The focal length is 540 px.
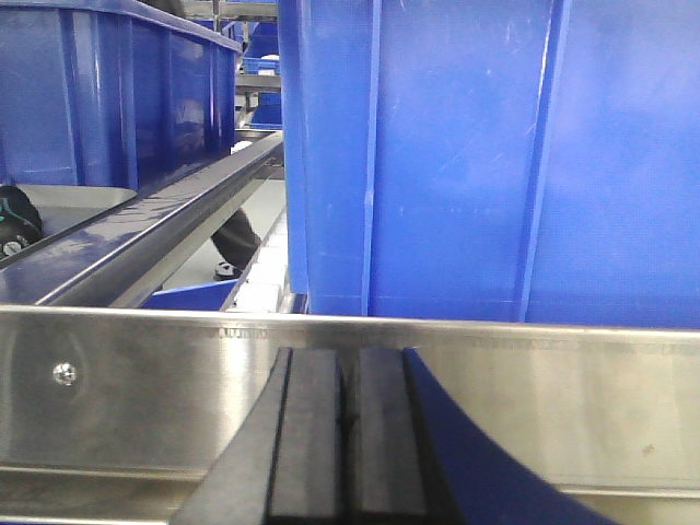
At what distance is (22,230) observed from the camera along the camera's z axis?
36.0 cm

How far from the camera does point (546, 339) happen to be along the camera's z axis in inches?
8.40

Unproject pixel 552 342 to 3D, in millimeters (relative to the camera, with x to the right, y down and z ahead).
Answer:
(79, 39, 213)

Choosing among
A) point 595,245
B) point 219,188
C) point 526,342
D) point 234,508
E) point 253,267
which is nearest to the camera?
point 234,508

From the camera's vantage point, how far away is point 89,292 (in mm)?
274

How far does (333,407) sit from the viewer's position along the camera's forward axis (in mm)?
91

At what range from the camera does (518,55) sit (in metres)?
0.212

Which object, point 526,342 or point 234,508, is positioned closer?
point 234,508

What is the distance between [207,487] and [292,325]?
0.116 meters

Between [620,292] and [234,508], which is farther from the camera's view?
[620,292]

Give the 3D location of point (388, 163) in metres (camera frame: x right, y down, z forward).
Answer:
(0.016, -0.034, 0.227)

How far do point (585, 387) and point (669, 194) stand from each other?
0.089 metres

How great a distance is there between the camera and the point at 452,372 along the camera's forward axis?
0.719ft

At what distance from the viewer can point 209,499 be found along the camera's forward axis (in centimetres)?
7.0

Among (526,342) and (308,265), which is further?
(308,265)

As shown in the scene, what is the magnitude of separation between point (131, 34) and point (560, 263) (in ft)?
1.319

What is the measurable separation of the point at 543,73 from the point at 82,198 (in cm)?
38.2

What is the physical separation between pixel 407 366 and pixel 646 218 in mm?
178

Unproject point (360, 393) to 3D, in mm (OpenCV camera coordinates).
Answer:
(2, 26, 94)

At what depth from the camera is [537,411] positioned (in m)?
0.215

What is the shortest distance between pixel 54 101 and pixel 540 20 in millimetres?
390

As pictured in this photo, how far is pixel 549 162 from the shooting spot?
22.4 cm

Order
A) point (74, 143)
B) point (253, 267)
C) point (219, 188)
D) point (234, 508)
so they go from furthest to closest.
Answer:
point (219, 188) > point (74, 143) > point (253, 267) > point (234, 508)
